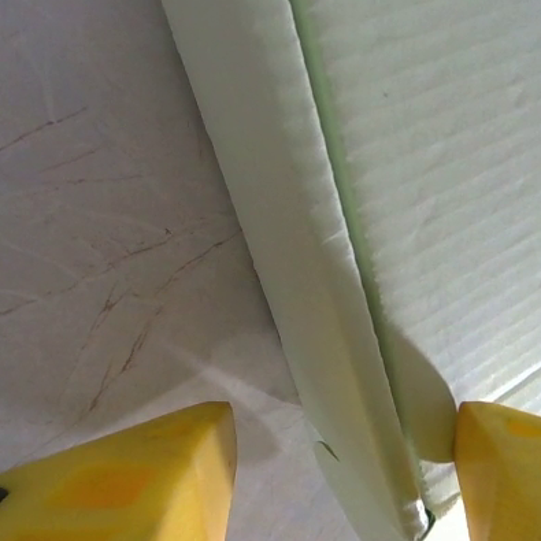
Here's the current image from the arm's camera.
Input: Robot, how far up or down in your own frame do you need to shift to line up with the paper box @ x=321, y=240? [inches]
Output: Up: 1.4 inches.
